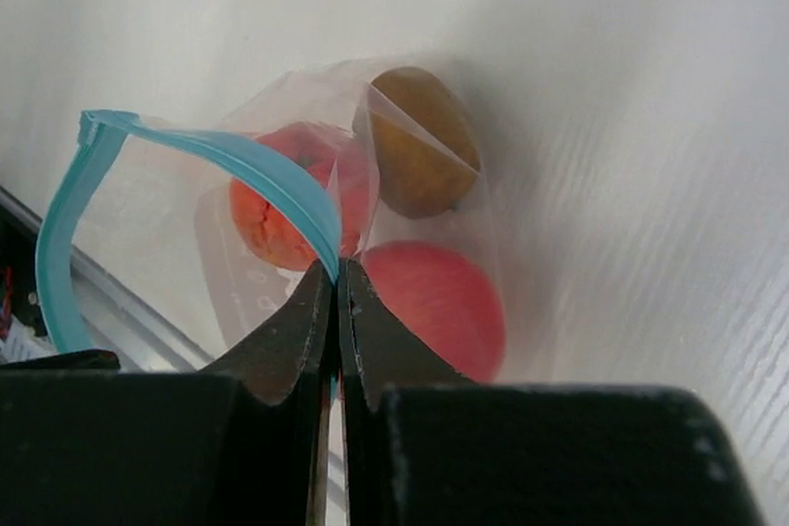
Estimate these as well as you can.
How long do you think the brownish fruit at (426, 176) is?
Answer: 68 mm
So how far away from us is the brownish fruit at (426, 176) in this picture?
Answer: 233 mm
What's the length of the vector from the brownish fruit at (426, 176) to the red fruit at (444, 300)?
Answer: 52 mm
